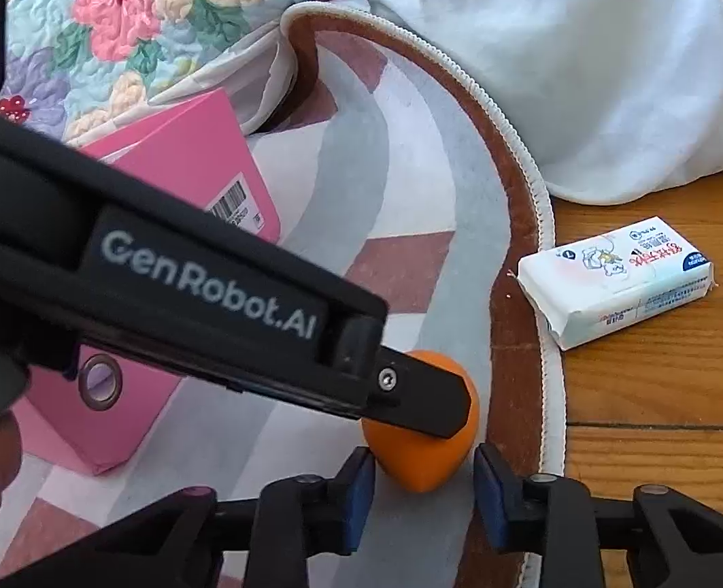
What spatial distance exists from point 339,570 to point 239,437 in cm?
8.2

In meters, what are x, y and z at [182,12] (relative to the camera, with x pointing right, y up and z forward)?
(-0.150, 0.229, 0.348)

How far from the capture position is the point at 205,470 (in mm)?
200

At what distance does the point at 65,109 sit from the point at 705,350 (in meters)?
0.566

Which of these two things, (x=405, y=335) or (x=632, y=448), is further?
(x=405, y=335)

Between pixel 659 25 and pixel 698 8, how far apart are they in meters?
0.025

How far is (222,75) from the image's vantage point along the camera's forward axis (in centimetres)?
39.8

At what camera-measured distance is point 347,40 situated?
0.321 meters

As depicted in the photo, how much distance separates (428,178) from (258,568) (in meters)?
0.278

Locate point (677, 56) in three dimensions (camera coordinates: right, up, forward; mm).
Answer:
(155, 127, 202)

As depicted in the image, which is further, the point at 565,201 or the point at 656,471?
the point at 565,201

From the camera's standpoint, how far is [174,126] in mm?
248

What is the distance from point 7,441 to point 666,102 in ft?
0.997

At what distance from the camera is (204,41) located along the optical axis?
376mm

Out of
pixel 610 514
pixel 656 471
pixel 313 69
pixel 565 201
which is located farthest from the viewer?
pixel 313 69

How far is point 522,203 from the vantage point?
0.256 meters

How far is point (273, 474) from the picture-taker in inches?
7.40

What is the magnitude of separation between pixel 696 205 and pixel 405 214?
0.177m

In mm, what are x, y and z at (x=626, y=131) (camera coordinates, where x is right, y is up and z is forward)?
(145, 95, 247)

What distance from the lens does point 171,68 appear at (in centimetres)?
40.5

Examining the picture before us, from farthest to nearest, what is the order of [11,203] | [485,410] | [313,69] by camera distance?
[313,69] → [485,410] → [11,203]

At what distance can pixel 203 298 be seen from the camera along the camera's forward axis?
66mm

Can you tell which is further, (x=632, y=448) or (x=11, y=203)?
(x=632, y=448)
